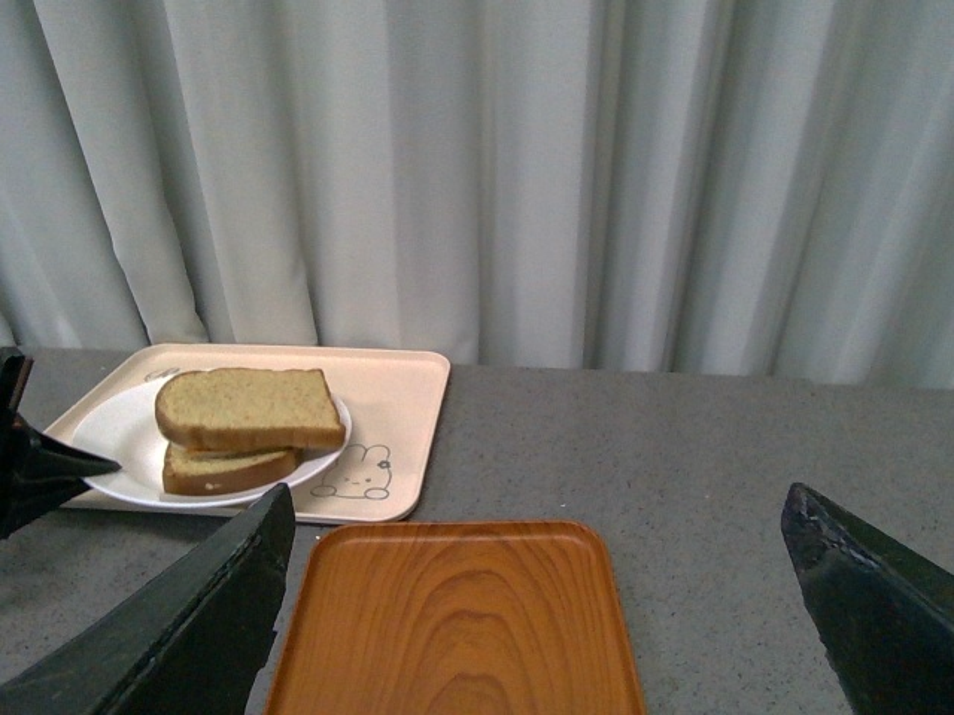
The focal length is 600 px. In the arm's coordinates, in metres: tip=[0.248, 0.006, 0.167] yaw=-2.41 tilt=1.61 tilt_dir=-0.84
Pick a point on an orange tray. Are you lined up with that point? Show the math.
Orange tray: pixel (488, 618)
Where the gripper would land if lowered vertically: below the image
Gap right in the image ≈ -0.009 m
Gap up in the image ≈ 0.195 m
Image right, in the arm's axes = (cos(yaw), sin(yaw)) = (cos(-2.41), sin(-2.41)) = (-0.744, -0.668)
Image up, in the arm's axes = (-sin(yaw), cos(yaw)) = (0.668, -0.744)
Move = gap right × image right + gap up × image up = -0.009 × (-0.744, -0.668) + 0.195 × (0.668, -0.744) = (0.137, -0.139) m
Goal = tip + move = (0.248, 0.006) + (0.137, -0.139) = (0.385, -0.133) m
Distance to move = √(0.137² + (-0.139)²) = 0.195 m
Lined up (within 0.02 m)? 0.195 ≥ 0.02, so no
